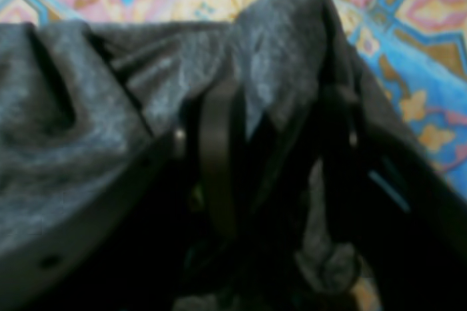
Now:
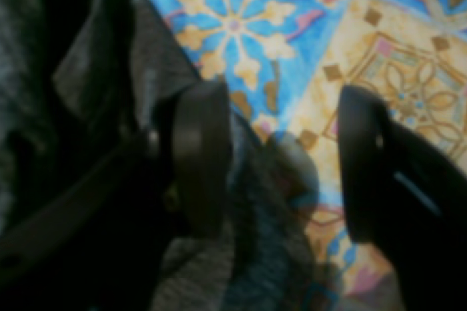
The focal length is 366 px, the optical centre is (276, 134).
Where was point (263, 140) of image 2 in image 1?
hidden
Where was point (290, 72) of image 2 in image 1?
hidden
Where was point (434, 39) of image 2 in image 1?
out of view
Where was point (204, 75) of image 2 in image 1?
hidden
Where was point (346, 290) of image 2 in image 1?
out of view
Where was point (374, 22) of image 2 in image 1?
out of view
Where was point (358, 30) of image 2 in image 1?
out of view
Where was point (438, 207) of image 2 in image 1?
on the gripper
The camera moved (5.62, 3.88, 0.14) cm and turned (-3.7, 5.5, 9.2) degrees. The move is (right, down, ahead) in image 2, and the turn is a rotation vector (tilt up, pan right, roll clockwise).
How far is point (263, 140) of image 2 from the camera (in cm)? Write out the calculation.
Match in image 1: hidden, so can't triangulate
Depth by eye: about 16.4 cm
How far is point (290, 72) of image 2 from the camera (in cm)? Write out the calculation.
Match in image 1: hidden, so can't triangulate
Depth by eye: about 17.0 cm
